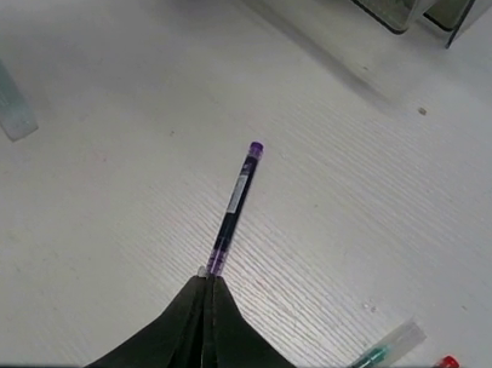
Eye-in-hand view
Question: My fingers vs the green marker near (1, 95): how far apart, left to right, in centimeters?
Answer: 17.0cm left

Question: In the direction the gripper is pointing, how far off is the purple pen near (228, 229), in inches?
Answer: 4.9in

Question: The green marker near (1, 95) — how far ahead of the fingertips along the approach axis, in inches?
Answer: 9.2in

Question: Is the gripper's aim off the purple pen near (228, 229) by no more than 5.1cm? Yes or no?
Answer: no

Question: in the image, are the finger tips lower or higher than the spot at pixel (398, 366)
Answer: higher

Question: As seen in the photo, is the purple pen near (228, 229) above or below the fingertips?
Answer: above

